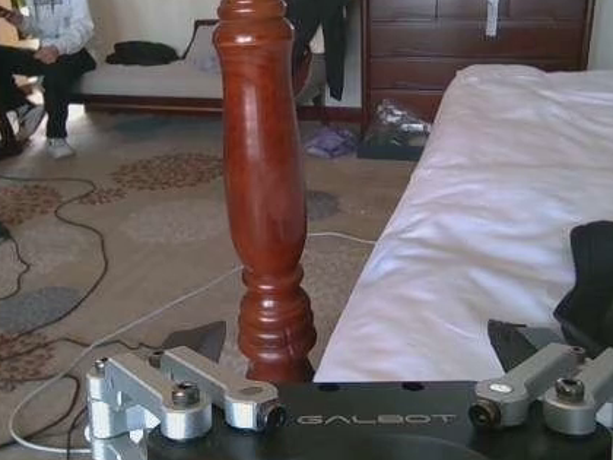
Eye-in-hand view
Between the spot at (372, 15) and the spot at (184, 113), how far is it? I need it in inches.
46.3 inches
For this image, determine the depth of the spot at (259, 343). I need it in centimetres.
74.1 centimetres
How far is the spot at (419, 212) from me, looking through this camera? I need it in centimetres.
67.8 centimetres
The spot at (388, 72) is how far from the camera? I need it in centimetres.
308.8 centimetres
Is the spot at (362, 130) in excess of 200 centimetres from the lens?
yes
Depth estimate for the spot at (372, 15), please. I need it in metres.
2.999 metres
